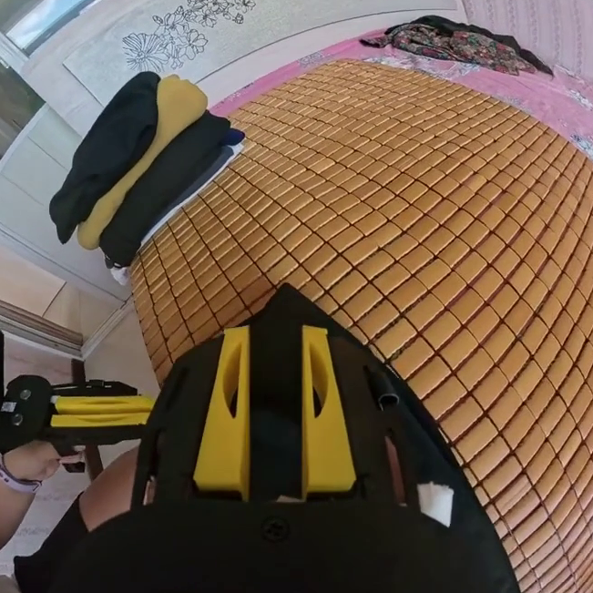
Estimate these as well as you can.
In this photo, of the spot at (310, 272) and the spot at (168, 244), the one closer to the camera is the spot at (310, 272).
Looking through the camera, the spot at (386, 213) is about 0.36 m away.
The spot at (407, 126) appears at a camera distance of 0.45 m.
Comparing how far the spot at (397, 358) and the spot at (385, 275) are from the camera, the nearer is the spot at (397, 358).
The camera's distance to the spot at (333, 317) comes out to 0.30 m.
